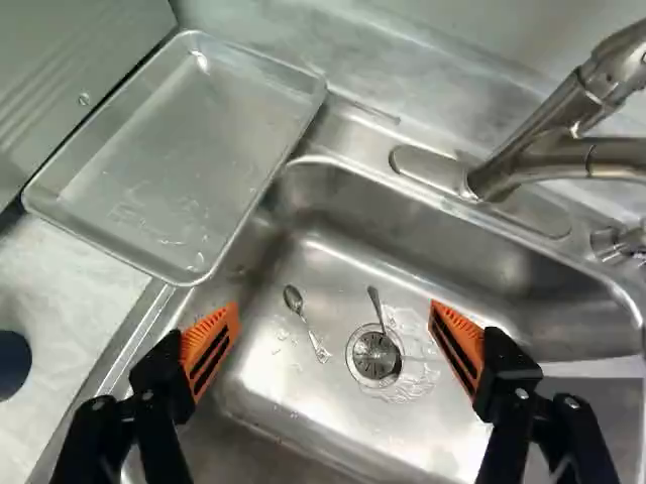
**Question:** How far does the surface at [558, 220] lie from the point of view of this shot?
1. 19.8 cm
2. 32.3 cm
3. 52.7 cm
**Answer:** 2

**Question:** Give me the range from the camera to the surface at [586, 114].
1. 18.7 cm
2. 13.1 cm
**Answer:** 1

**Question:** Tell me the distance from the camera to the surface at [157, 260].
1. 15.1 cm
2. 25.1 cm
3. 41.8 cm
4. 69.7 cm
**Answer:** 2

